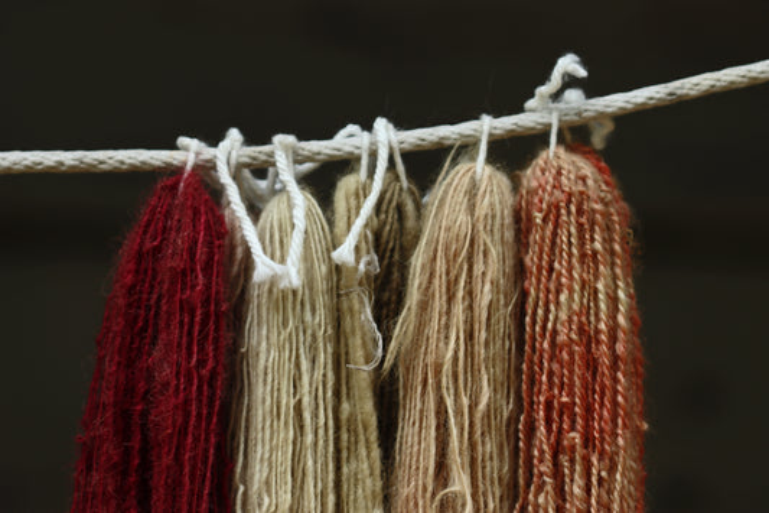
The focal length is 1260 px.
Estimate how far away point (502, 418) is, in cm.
59.0
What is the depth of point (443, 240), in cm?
59.8
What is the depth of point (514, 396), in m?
0.598
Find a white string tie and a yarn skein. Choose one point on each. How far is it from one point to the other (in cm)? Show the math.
White string tie: at (296, 208), depth ≈ 59.9 cm
Yarn skein: at (391, 288), depth ≈ 62.7 cm
Offset across the image ≈ 5.9 cm
Depth offset = 62.7 − 59.9 = 2.8 cm
Total distance = √(offset across the image² + depth offset²) = √(5.9² + 2.8²) = 6.5 cm
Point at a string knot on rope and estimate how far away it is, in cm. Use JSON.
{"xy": [553, 88], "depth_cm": 60.7}
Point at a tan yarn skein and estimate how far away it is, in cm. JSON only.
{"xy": [240, 341], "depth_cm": 61.3}
